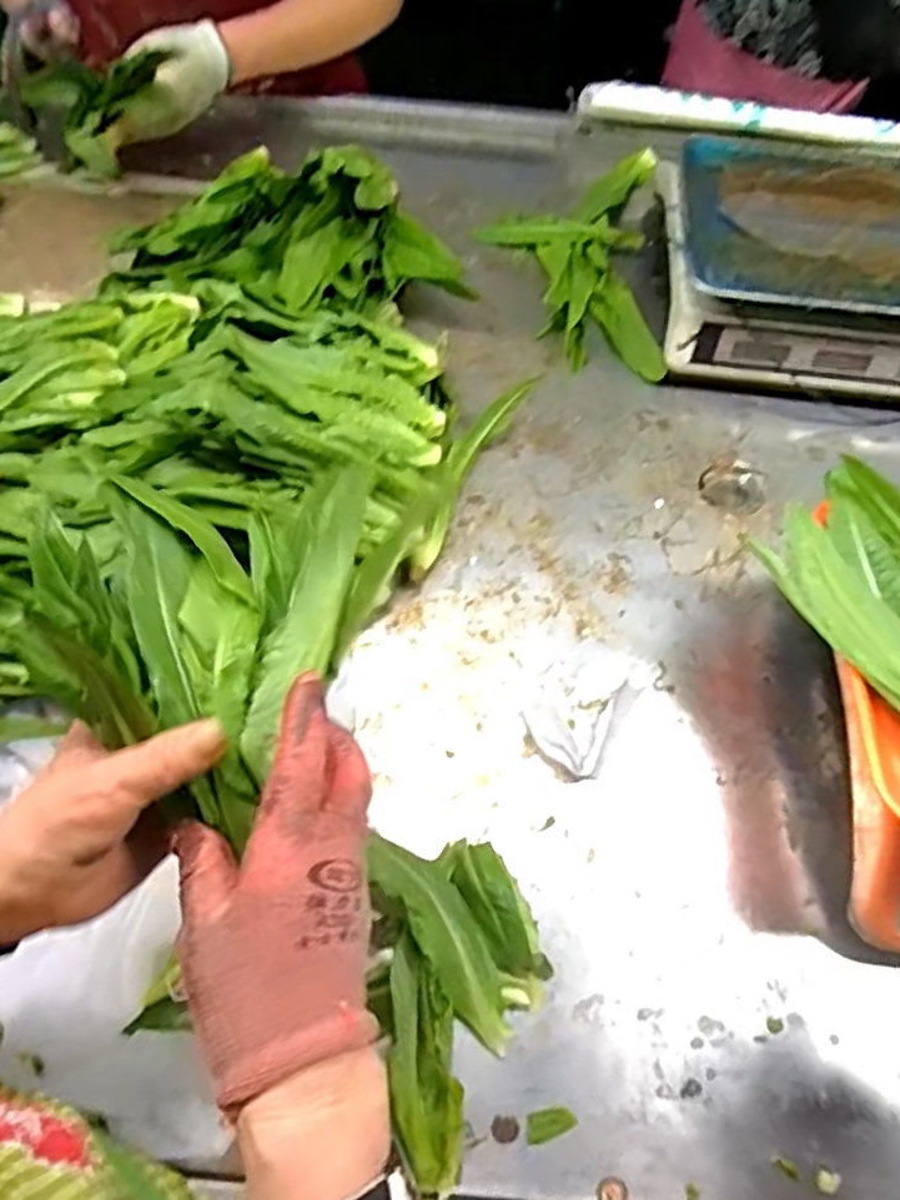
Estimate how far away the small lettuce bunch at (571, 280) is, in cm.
82.9
